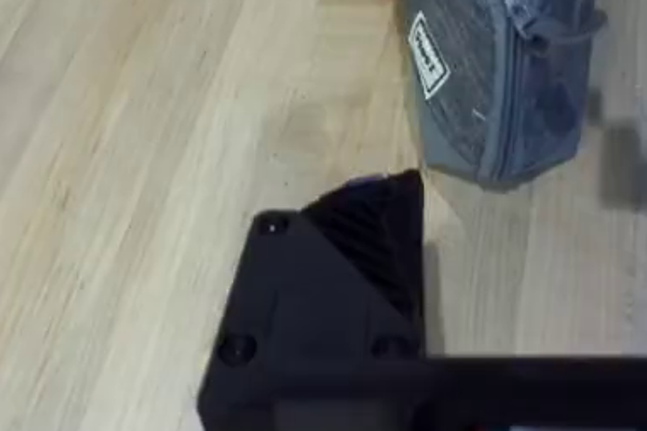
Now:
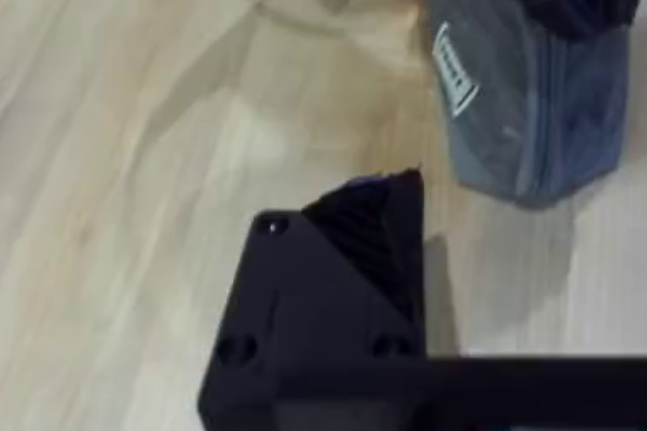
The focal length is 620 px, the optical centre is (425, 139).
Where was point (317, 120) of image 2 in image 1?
[295, 101]
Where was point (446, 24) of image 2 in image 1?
[422, 14]
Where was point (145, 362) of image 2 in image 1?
[119, 323]
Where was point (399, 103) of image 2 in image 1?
[374, 88]
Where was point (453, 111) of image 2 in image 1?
[425, 94]
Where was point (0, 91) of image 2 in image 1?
out of view
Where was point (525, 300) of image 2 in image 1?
[484, 275]
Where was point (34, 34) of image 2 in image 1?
[19, 8]
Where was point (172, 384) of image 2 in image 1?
[145, 344]
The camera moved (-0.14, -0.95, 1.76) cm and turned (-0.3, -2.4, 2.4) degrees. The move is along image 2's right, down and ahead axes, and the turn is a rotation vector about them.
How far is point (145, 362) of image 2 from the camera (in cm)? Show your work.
Same point in image 1: (119, 323)
Lens distortion: small
With the camera's turn undone = (119, 323) rotated by (0.3, 2.4, -2.4) degrees = (159, 328)
Shift in y = 328 - 362 = -34 px
Pixels from centre = 328 - 139 = 189 px
Depth = (focal length * move down - pixels from centre * move ahead) / shift = (620 * (-0.95) - 189 * 1.76) / (-34) = (-589 - 332.64) / (-34) = -921.64 / (-34) = 27.1 cm
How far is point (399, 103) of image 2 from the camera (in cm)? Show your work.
Same point in image 1: (374, 88)
Lens distortion: small
With the camera's turn undone = (374, 88) rotated by (0.3, 2.4, -2.4) degrees = (398, 87)
Shift in y = 87 - 103 = -16 px
Pixels from centre = 87 - 139 = -52 px
Depth = (focal length * move down - pixels from centre * move ahead) / shift = (620 * (-0.95) - (-52) * 1.76) / (-16) = (-589 - (-91.52)) / (-16) = -497.48 / (-16) = 31.1 cm
